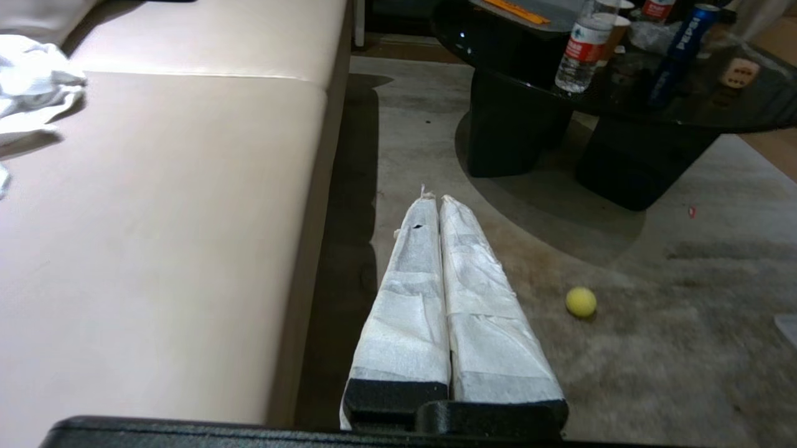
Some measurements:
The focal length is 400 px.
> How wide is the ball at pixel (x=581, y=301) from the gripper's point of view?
Around 6.8 centimeters, I'd say.
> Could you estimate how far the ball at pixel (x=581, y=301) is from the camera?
About 90.9 centimeters.
